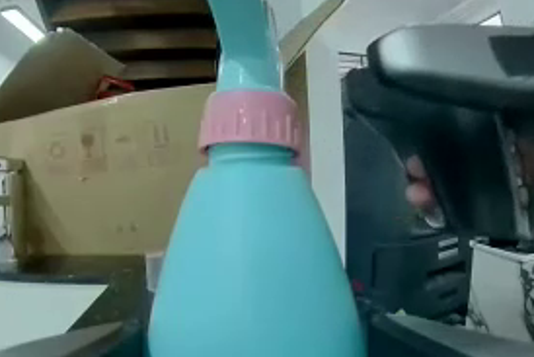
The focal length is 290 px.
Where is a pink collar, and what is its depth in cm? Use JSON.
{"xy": [252, 125], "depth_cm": 7.5}
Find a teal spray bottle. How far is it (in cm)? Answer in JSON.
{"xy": [258, 332], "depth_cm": 6.1}
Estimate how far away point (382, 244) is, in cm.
87.9
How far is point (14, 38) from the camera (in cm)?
261.5
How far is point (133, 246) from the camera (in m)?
0.47
